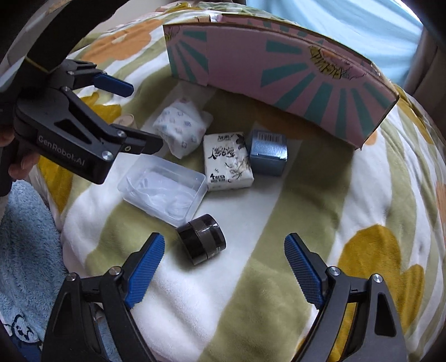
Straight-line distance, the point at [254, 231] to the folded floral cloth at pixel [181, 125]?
13.0 cm
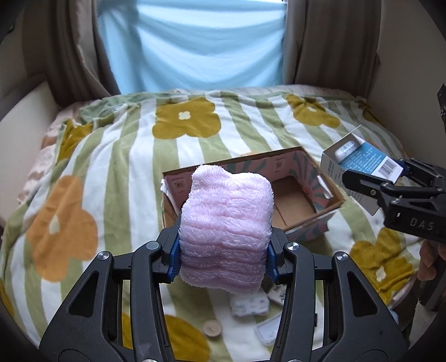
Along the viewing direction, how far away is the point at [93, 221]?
29.9 cm
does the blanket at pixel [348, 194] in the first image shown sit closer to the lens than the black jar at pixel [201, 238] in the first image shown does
no
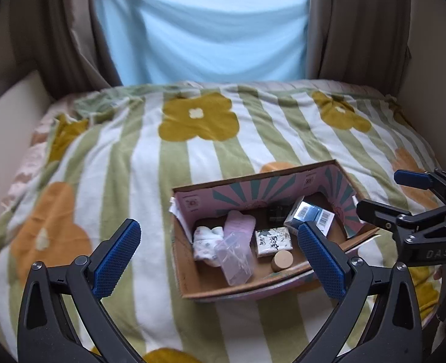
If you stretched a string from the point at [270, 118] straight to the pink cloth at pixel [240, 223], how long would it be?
39.0 cm
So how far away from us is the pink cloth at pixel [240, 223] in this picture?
31.7 cm
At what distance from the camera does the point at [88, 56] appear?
51.2 cm
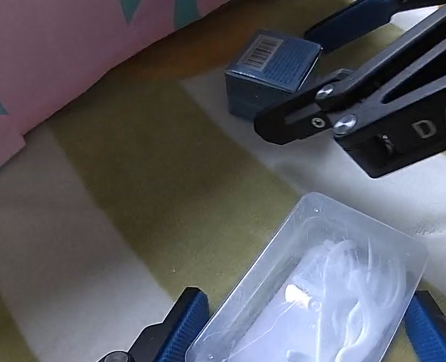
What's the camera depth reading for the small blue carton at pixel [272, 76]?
14.9 cm
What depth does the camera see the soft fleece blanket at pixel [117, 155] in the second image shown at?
41.1 cm
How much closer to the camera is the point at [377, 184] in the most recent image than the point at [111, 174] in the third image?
22.5 cm
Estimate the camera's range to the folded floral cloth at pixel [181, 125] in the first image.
16.9 cm
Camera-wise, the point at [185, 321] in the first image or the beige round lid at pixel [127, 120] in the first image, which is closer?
the point at [185, 321] in the first image
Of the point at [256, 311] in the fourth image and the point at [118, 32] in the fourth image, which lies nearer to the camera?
the point at [256, 311] in the fourth image
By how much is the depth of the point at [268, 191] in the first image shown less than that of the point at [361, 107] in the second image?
57.4 cm
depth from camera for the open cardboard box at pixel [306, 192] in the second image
37.5 cm
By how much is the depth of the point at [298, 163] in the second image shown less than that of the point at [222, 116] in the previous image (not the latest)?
16.3 cm
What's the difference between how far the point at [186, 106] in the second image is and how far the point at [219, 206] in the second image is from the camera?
53.9 cm
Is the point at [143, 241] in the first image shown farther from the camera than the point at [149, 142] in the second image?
no
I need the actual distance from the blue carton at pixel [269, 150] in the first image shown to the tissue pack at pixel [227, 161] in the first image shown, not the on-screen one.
4.2 cm
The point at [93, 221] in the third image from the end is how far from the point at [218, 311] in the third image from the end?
32.8 cm
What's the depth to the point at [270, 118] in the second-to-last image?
56.5 cm
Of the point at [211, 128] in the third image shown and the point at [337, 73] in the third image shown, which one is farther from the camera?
the point at [337, 73] in the third image shown
